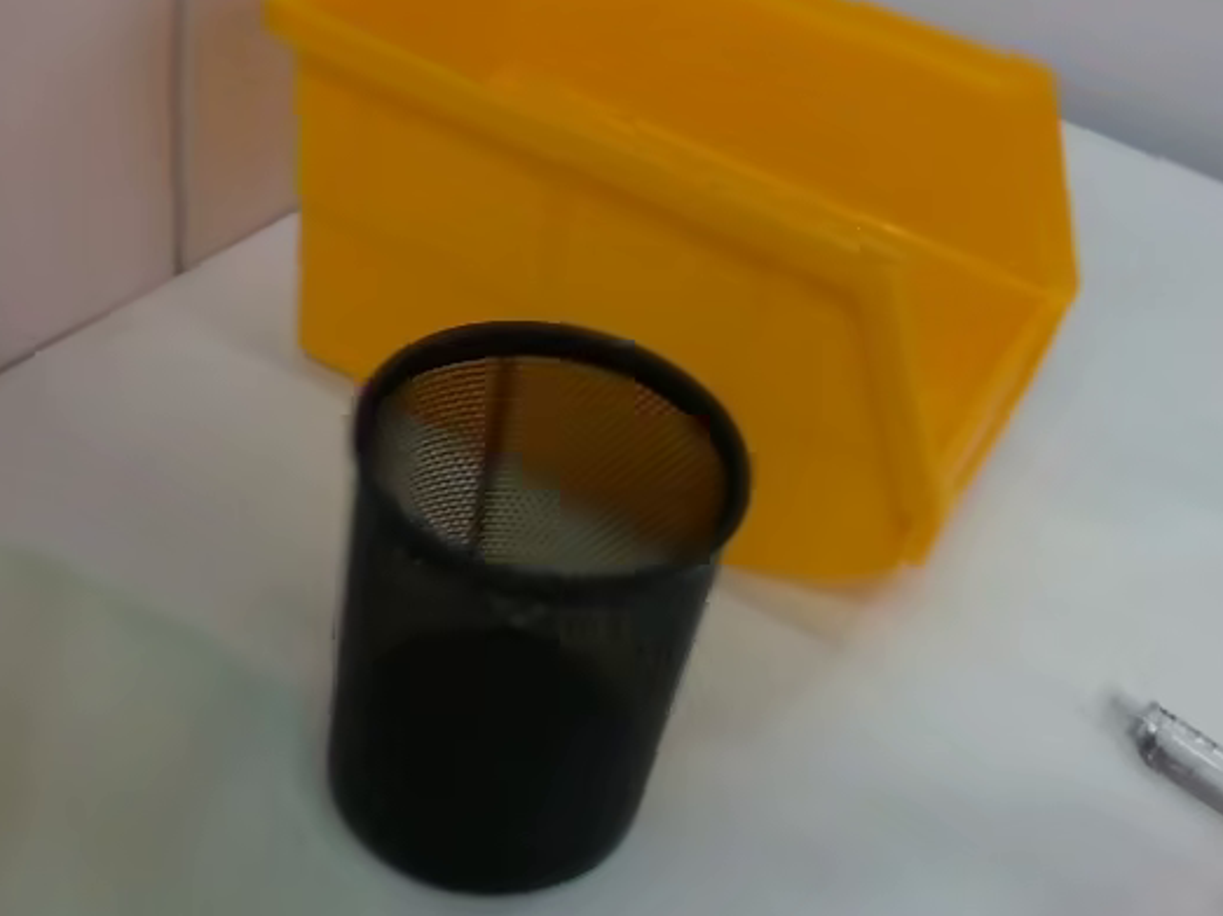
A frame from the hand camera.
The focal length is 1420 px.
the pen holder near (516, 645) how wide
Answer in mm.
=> 75 millimeters wide.
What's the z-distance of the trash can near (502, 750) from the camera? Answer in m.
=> That's 0.299 meters.
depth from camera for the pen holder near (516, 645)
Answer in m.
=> Close to 0.278 meters.
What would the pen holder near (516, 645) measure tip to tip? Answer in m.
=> I'd guess 0.129 meters.
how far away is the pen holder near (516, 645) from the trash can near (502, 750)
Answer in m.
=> roughly 0.032 meters
